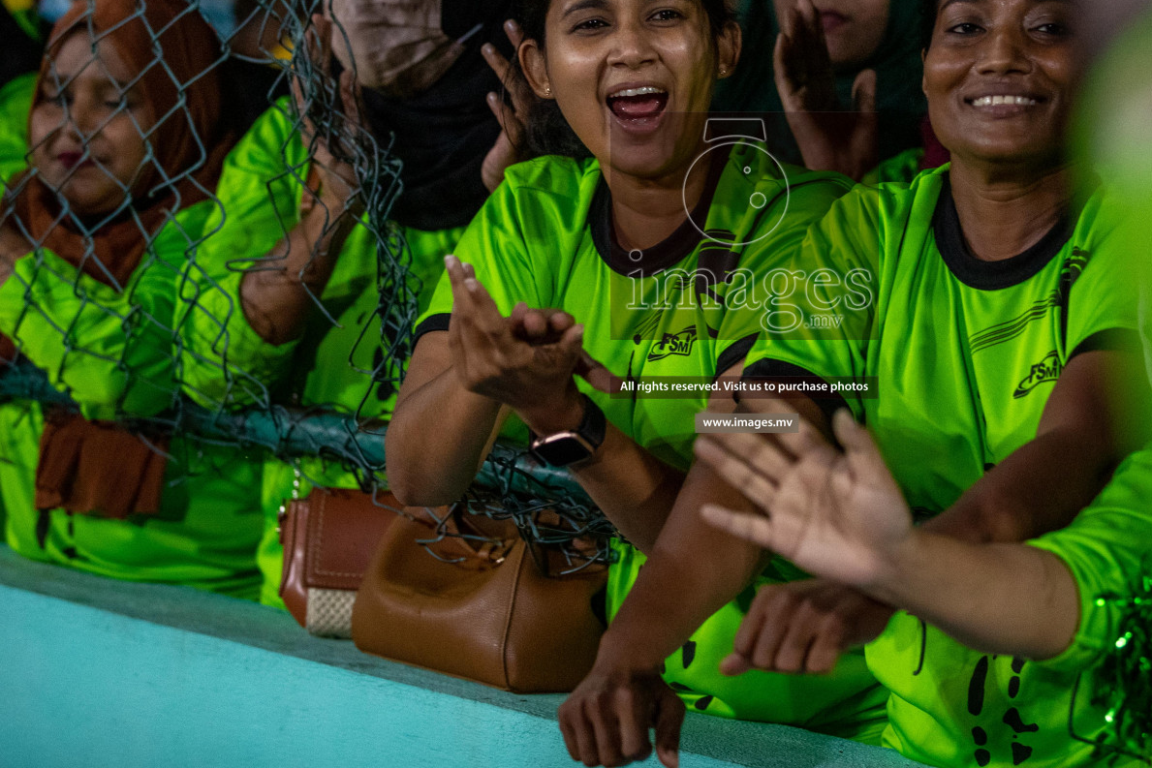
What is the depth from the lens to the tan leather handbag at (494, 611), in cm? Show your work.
Edges: (367, 566), (603, 630)
Real span across the view: about 17.8 cm
Span in pixels = sqrt((603 - 367)^2 + (630 - 566)^2) = 245 px
Focal length: about 5760 px
Depth = focal length * real span / span in pixels = 5760 * 17.8 / 245 = 418.5 cm
